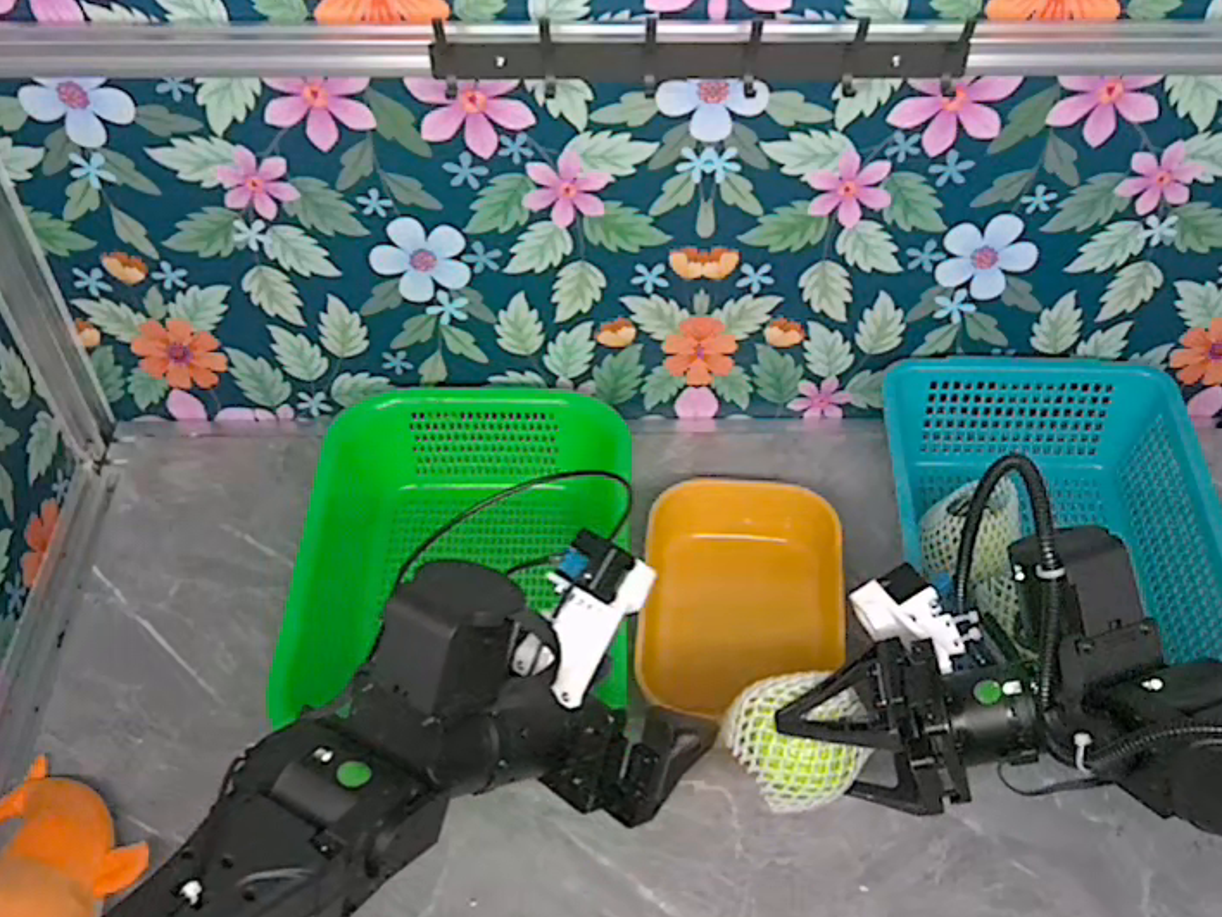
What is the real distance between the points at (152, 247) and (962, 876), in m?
0.85
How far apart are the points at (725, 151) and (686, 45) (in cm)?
12.1
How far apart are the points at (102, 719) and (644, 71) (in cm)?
67.1
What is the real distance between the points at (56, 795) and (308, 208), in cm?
51.7
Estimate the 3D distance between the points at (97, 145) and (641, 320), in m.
0.48
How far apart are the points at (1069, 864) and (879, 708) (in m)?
0.32
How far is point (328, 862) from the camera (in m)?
0.55
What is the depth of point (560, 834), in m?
0.96
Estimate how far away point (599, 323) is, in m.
1.18
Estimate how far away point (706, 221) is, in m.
1.09
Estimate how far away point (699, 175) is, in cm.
106.1
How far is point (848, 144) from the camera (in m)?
1.04
